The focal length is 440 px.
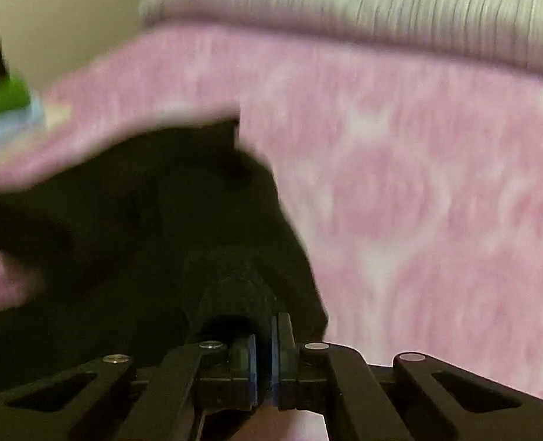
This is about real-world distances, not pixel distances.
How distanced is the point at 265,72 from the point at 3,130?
1.237 feet

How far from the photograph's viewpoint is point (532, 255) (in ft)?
1.009

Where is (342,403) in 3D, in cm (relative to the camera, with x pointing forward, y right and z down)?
(7.1, 1.3, 3.2)

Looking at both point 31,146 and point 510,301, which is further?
point 31,146

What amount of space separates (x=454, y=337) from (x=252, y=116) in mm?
356

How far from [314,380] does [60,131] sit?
0.610 meters

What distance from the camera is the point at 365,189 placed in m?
0.395

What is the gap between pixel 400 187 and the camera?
39.1cm

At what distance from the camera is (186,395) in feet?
0.242

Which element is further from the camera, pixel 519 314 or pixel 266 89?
pixel 266 89

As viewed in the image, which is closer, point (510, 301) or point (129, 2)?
point (510, 301)

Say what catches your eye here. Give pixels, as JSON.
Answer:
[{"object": "black garment", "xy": [152, 239]}]

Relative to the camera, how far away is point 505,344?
26.2 centimetres

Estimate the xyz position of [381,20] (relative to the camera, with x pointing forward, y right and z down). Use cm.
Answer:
(55.9, 15.5, -28.3)

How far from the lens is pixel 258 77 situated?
59.9 cm

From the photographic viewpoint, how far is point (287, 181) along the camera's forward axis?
422mm

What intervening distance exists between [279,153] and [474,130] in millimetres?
217

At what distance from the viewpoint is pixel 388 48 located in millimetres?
580
